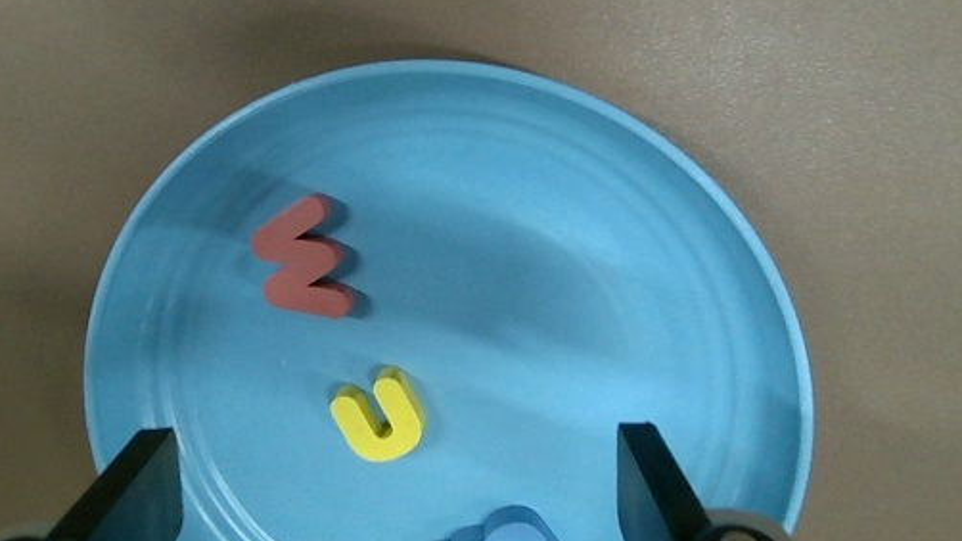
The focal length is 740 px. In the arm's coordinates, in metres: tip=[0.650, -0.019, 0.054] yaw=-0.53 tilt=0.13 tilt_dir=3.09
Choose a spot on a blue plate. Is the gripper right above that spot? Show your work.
Blue plate: at (562, 281)
Spot straight below the gripper: (431, 337)
Offset right in the picture ≈ 0.038 m
Offset up in the picture ≈ 0.019 m
Picture right, in the arm's axes = (cos(yaw), sin(yaw)) = (cos(-0.53), sin(-0.53)) = (0.863, -0.506)
Picture up, in the arm's axes = (-sin(yaw), cos(yaw)) = (0.506, 0.863)
Move = offset right * picture right + offset up * picture up = 0.038 * (0.863, -0.506) + 0.019 * (0.506, 0.863) = (0.042, -0.003) m
Target = tip + move = (0.650, -0.019) + (0.042, -0.003) = (0.692, -0.022) m
Distance to move = sqrt(0.042^2 + (-0.003)^2) = 0.042 m
Lined up (within 0.02 m)? 0.042 >= 0.02, so no
